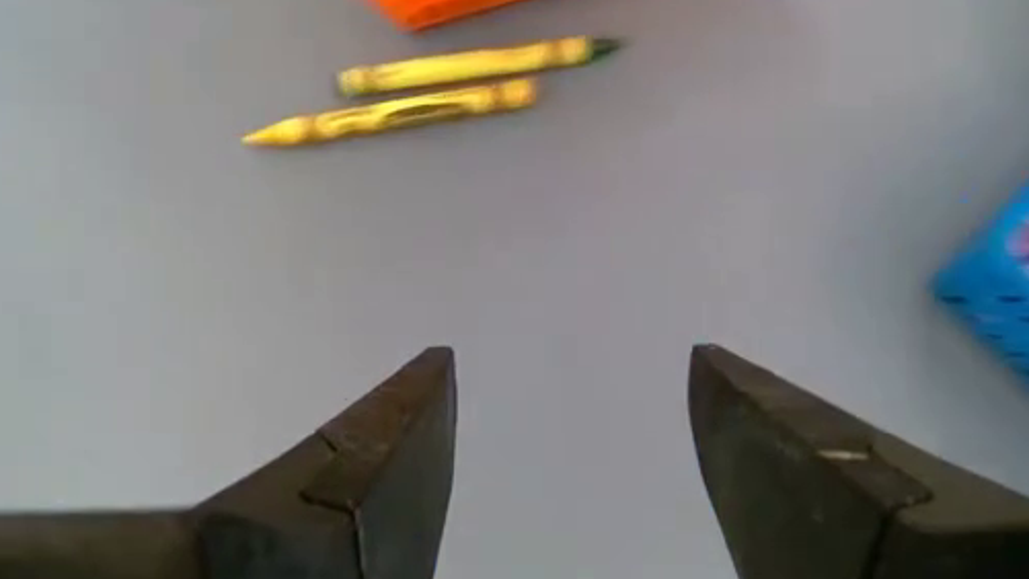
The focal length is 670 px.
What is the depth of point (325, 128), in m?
0.216
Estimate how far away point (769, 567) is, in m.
0.081
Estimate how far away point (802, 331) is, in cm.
20.2
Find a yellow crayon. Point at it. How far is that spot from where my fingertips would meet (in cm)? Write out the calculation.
Where the fingertips would meet: pixel (575, 389), depth ≈ 10.9 cm
Yellow crayon: pixel (508, 95), depth ≈ 21.2 cm
Ahead = object depth - fingertip depth = 21.2 - 10.9 = 10.3 cm
Right of the fingertips ≈ -1.1 cm
Down from the fingertips ≈ -7.6 cm
Straight-line distance = √(ahead² + right² + down²) = √(10.3² + (-1.1)² + (-7.6)²) = 12.8 cm
